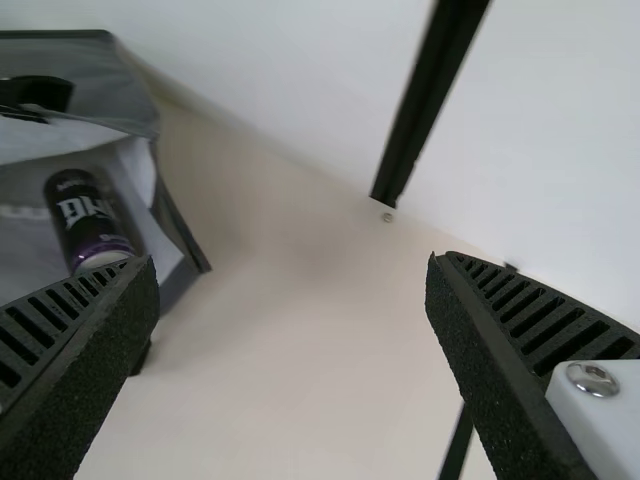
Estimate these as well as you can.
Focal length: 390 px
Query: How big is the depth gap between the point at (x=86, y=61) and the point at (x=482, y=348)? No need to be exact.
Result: 32 cm
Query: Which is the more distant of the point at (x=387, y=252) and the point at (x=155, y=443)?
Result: The point at (x=387, y=252)
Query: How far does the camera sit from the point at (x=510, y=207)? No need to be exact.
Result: 43 cm
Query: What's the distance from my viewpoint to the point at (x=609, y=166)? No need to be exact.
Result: 34 cm
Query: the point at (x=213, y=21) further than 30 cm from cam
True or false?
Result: True
